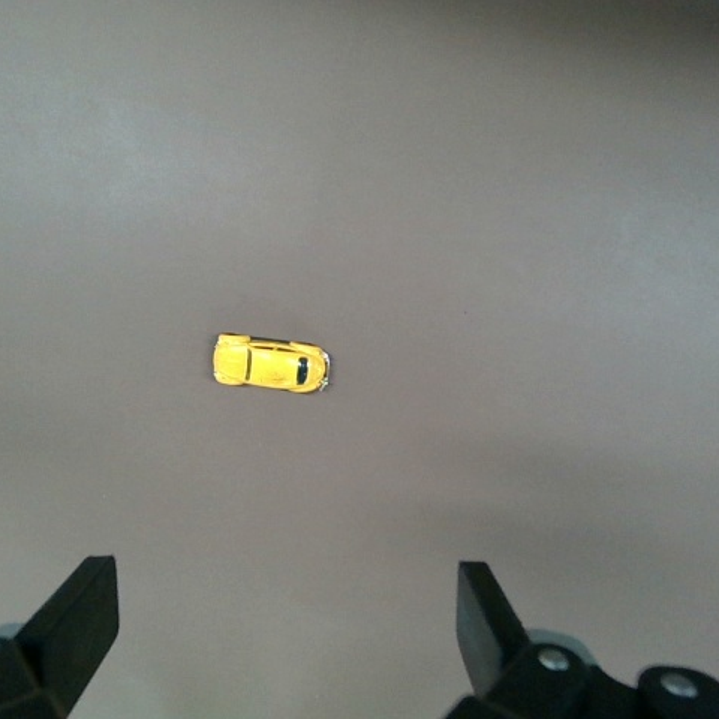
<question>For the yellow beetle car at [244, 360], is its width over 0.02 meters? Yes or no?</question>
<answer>yes</answer>
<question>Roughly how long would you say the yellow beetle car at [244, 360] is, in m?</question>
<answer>approximately 0.109 meters</answer>
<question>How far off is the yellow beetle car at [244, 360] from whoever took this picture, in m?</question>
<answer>approximately 0.532 meters</answer>
